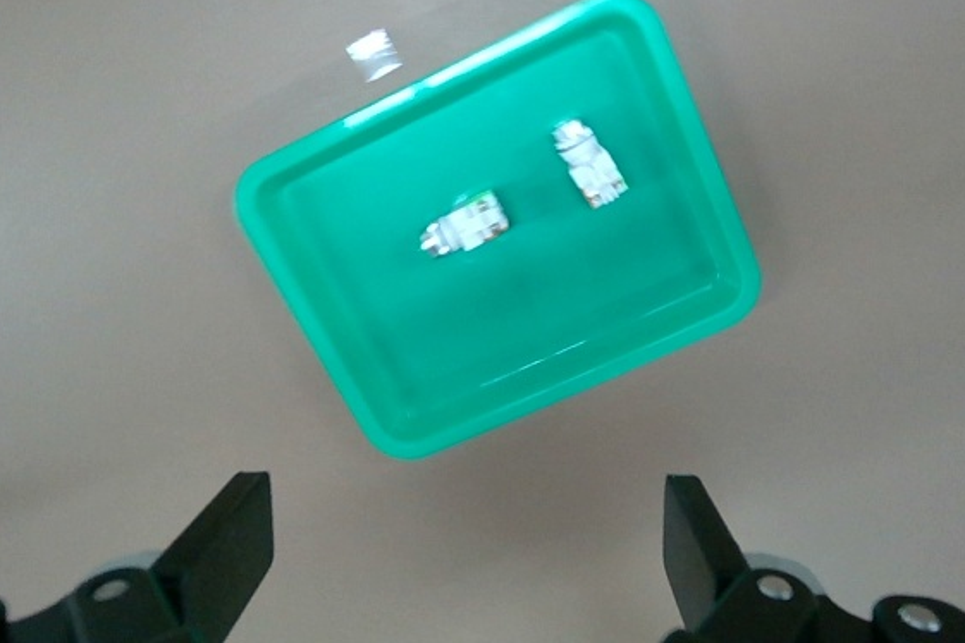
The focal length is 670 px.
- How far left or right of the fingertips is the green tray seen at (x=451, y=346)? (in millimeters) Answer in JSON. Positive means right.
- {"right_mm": -42}
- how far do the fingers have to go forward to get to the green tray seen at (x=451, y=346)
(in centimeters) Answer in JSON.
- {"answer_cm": 39.1}
